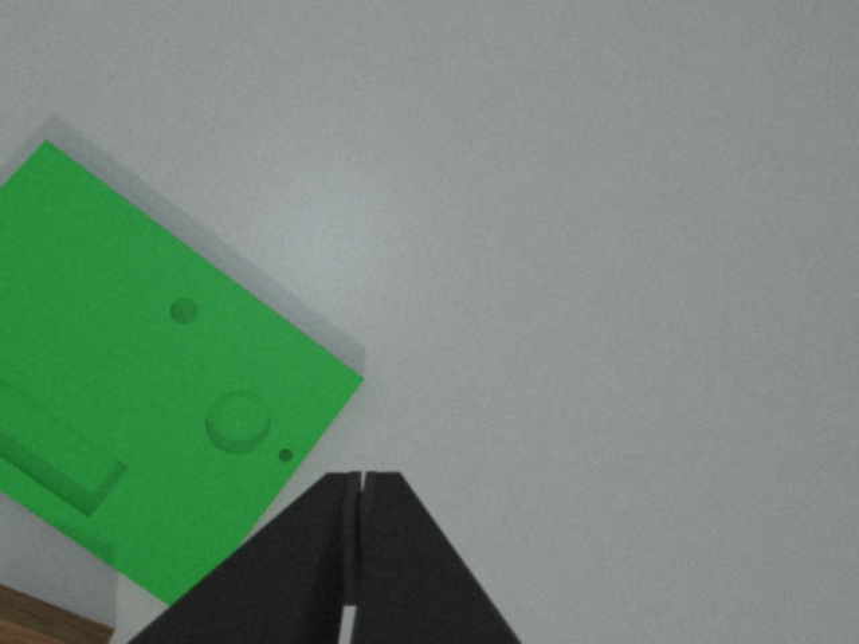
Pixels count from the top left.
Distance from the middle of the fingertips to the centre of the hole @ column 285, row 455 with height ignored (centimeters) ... 2.7 cm
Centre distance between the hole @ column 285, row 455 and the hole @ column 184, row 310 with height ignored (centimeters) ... 9.4 cm
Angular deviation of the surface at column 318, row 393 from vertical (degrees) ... 90 deg
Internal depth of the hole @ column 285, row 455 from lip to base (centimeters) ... 0.6 cm
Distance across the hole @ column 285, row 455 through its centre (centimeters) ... 0.7 cm
